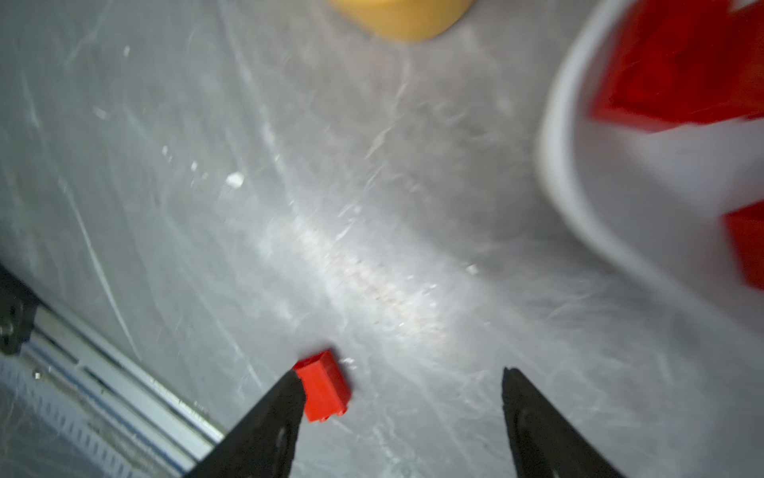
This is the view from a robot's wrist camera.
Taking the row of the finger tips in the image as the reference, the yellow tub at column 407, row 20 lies above it.
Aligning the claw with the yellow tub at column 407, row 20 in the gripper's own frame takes 0.5 centimetres to the right and 11.4 centimetres up.
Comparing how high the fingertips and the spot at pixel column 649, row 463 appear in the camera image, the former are higher.
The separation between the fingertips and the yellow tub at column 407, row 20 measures 14.3 centimetres.
